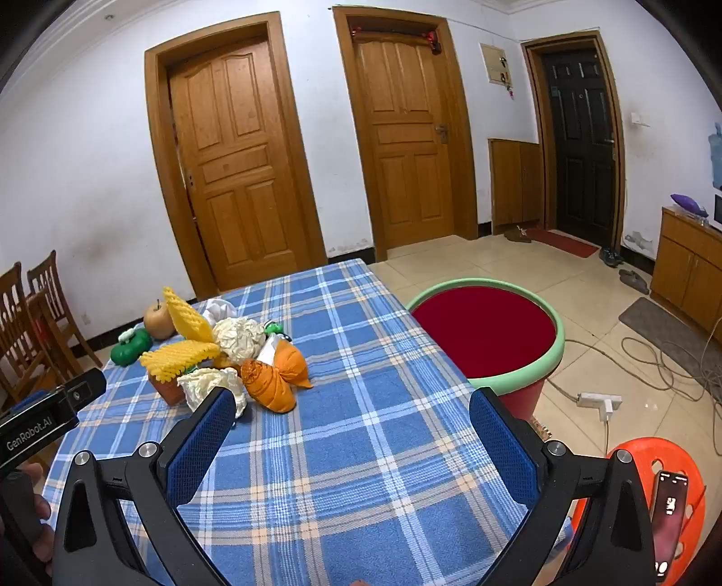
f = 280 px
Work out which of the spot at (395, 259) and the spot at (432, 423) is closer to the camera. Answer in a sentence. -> The closer one is the spot at (432, 423).
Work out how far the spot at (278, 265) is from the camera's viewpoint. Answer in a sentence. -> The camera is 207cm from the spot at (278, 265).
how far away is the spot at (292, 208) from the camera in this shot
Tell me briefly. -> 189cm.
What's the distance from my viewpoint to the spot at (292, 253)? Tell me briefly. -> 204cm from the camera.
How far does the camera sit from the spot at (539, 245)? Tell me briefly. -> 193cm or so.
